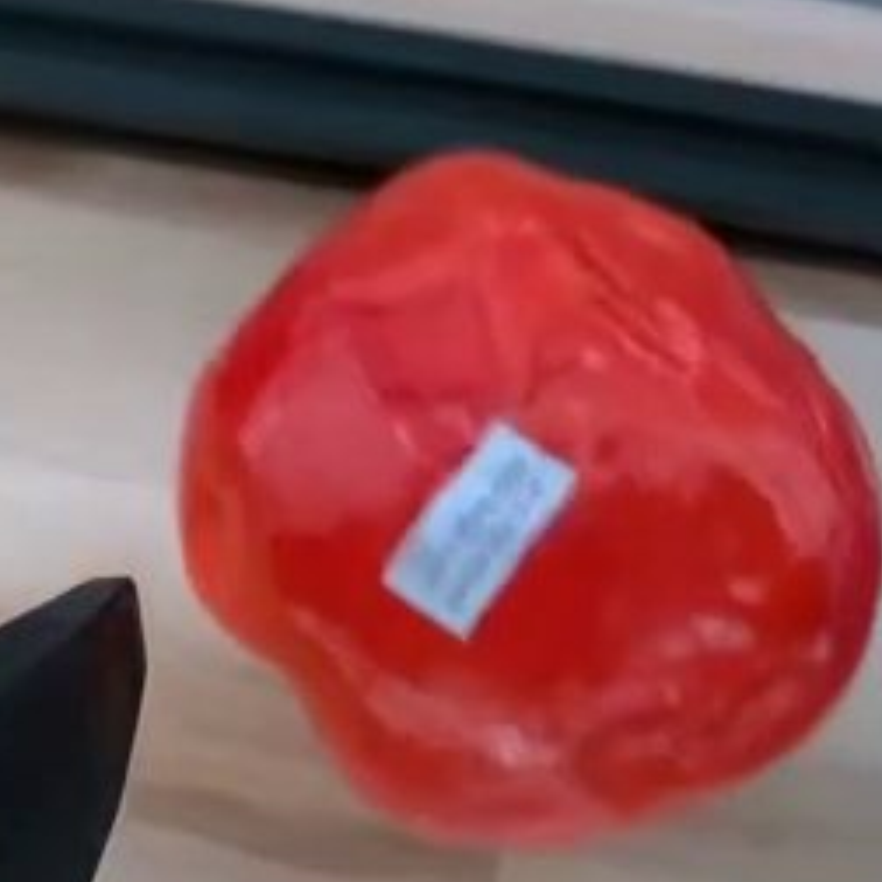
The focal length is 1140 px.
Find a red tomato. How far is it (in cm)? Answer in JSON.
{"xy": [533, 502], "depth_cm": 11.0}
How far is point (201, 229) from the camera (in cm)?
18.0
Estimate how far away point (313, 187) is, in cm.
18.0
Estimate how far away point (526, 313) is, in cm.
11.4
